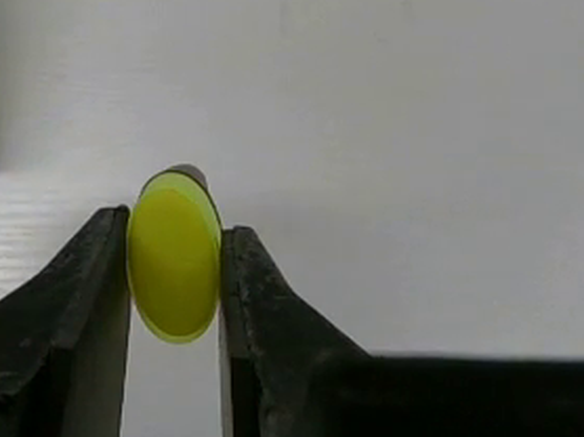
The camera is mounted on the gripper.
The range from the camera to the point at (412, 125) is 0.410 metres.
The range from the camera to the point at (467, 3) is 0.422 metres.
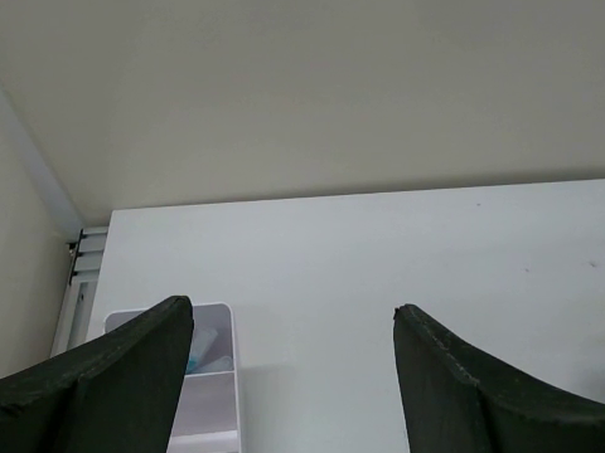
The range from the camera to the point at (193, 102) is 0.537 metres.
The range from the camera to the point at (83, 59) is 0.492 metres.
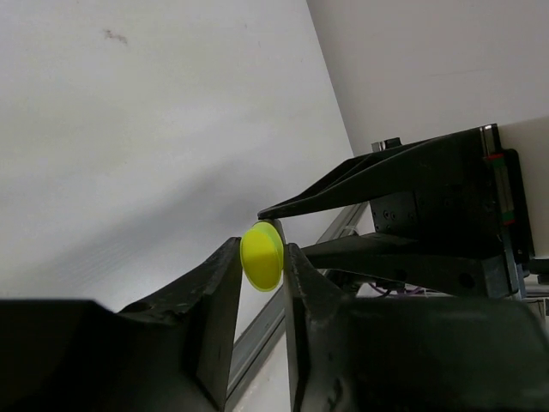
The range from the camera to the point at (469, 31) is 0.683 metres.
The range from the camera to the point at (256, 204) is 0.512 metres.
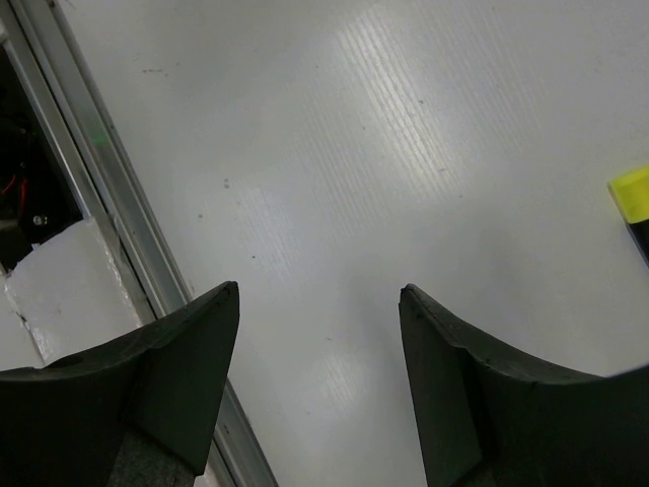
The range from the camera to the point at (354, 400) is 0.343 metres.
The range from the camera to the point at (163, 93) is 0.364 metres.
